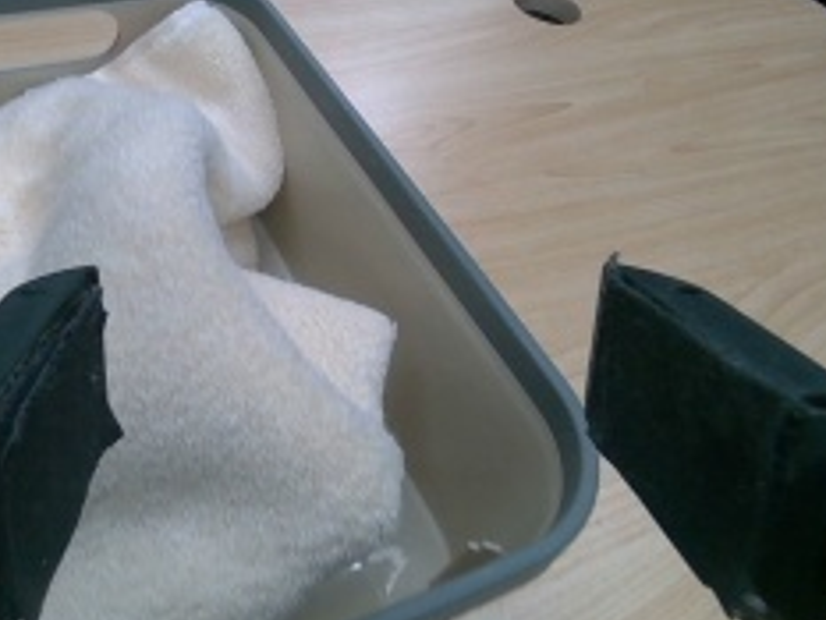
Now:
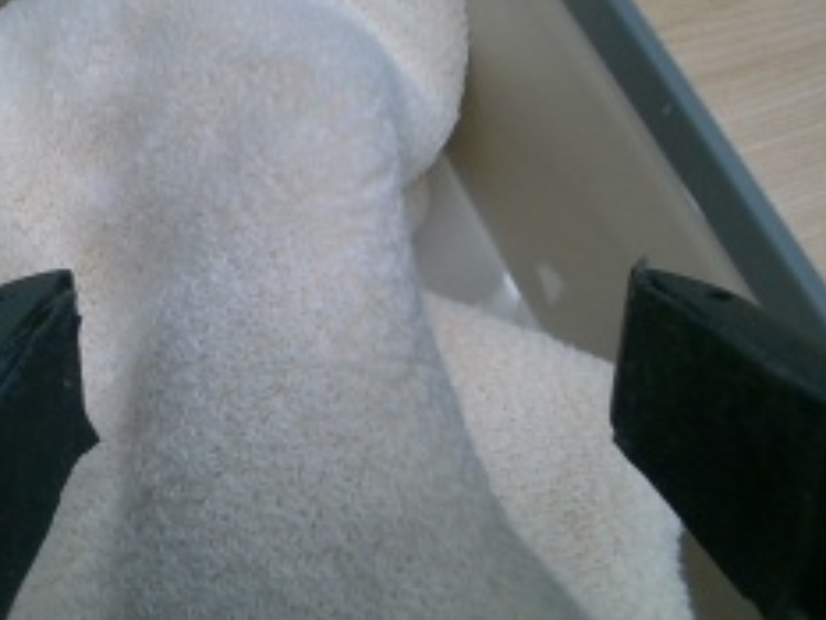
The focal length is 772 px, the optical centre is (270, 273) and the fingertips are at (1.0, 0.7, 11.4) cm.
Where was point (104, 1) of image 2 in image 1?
[53, 97]
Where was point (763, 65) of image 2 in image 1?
[502, 220]
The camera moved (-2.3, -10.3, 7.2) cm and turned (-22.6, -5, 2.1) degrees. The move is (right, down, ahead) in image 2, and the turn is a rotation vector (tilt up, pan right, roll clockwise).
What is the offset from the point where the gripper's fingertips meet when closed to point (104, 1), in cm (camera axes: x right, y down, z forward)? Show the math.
Match in image 1: (53, 97)
Lens distortion: small
Without the rotation = (53, 97) rotated by (22.6, 5, -2.1) degrees = (77, -258)
Shift in y = -258 - 1 = -259 px
Pixels from centre = -258 - 273 = -531 px
Depth = (focal length * move down - pixels from centre * move ahead) / shift = (772 * (-10.3) - (-531) * 7.2) / (-259) = (-7951.6 - (-3823.2)) / (-259) = -4128.4 / (-259) = 15.9 cm
Right of the camera = (x - centre x) * depth / focal length = (104 - 270) * 15.9 / 772 = -3.4 cm
Down from the camera = (y - centre y) * depth / focal length = (1 - 273) * 15.9 / 772 = -5.6 cm
Offset = (right, down, depth) - fingertips = (-3.4, -5.6, 15.9) - (1.0, 0.7, 11.4) = (-4.4, -6.3, 4.5) cm
Is that point where the fingertips would close? no
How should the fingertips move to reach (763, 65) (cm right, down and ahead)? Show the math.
Match in image 1: (502, 220)
Lens distortion: small
Without the rotation = (502, 220) rotated by (22.6, 5, -2.1) degrees = (603, -132)
Shift in y = -132 - 65 = -197 px
Pixels from centre = -132 - 273 = -405 px
Depth = (focal length * move down - pixels from centre * move ahead) / shift = (772 * (-10.3) - (-405) * 7.2) / (-197) = (-7951.6 - (-2916)) / (-197) = -5035.6 / (-197) = 25.6 cm
Right of the camera ~ 16.6 cm
Down from the camera ~ -7.0 cm
Offset = (right, down, depth) - fingertips = (16.6, -7.0, 25.6) - (1.0, 0.7, 11.4) = (15.6, -7.7, 14.2) cm
Is that point where the fingertips would close? no
